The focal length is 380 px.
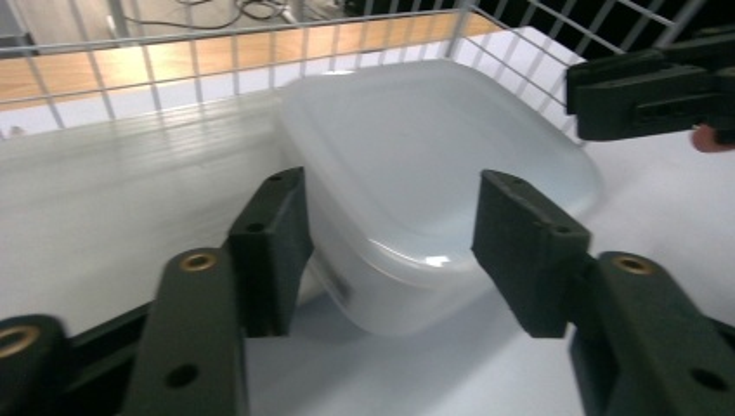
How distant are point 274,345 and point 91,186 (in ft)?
0.396

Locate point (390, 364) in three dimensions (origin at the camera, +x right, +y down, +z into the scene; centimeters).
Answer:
(1.1, 7.2, 17.3)

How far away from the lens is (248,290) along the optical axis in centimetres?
8.0

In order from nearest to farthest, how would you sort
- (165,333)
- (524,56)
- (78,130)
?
(165,333) → (78,130) → (524,56)

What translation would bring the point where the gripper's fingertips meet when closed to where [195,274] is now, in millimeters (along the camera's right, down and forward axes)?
(-43, 11, -40)

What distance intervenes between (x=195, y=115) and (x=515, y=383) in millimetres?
236

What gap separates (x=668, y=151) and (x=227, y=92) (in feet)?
1.340

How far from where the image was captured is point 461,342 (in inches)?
7.38

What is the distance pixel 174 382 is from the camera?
0.171 ft

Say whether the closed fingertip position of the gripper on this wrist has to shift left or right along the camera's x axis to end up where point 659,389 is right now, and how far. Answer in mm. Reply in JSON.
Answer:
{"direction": "right", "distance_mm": 27}

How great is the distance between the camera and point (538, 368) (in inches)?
7.34

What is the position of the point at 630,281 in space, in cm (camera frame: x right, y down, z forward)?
(4.6, 1.3, 6.6)

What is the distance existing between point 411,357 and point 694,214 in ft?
0.929

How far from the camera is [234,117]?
0.797 ft

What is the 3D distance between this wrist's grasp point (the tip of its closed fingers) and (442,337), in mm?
102

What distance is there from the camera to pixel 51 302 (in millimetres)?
145

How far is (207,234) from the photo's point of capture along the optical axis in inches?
7.06

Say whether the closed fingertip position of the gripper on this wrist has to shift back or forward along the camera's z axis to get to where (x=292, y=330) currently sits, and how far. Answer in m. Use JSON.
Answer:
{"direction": "forward", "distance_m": 0.062}

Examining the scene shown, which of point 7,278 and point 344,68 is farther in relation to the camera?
point 344,68

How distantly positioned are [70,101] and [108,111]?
1.05 inches

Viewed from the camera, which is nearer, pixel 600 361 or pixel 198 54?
pixel 600 361

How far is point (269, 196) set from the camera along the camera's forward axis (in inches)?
3.67

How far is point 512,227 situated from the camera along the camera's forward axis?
87 millimetres

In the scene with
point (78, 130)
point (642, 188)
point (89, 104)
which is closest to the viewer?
point (78, 130)

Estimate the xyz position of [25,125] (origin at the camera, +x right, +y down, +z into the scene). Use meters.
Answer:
(-0.198, -0.048, 0.215)
